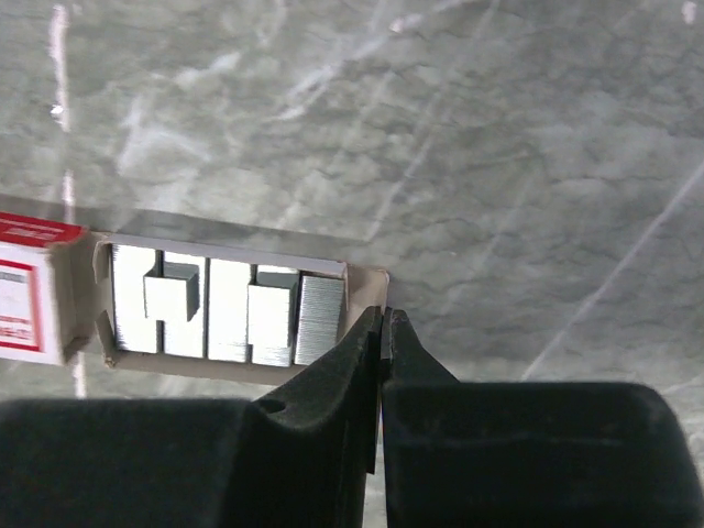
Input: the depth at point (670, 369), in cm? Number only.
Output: 15.9
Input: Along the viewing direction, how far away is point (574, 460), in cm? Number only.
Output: 3.0
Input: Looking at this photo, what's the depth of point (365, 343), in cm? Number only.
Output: 11.4
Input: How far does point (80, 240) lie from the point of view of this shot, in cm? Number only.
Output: 14.3
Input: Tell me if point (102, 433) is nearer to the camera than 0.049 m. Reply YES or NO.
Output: YES
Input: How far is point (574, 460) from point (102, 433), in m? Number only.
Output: 0.032
